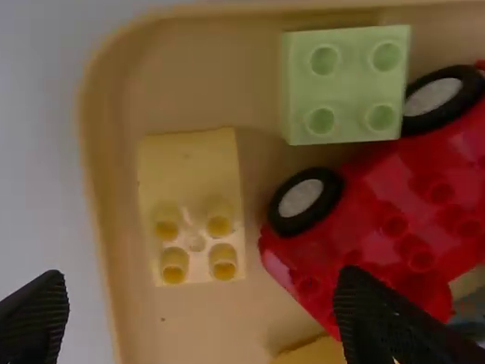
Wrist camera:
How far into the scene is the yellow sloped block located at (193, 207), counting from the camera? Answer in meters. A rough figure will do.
0.11 m.

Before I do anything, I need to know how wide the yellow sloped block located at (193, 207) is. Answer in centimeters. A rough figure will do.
3 cm.

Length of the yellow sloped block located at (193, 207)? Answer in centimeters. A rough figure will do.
5 cm.

